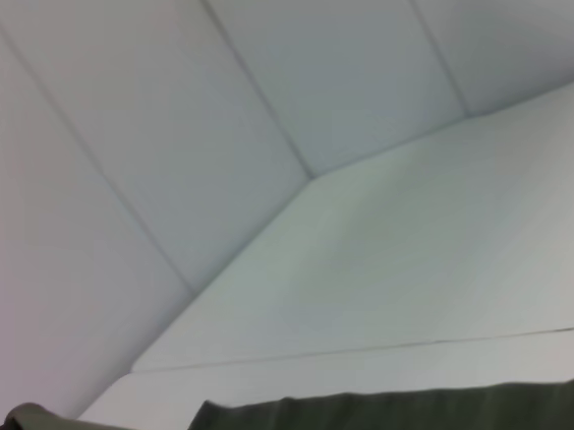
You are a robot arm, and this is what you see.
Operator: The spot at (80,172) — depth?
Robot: 40.7 inches.
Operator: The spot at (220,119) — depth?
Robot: 48.5 inches.
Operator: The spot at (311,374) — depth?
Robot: 24.5 inches.
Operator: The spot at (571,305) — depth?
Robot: 18.8 inches.
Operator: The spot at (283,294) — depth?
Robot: 34.1 inches.
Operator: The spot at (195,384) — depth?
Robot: 30.5 inches.
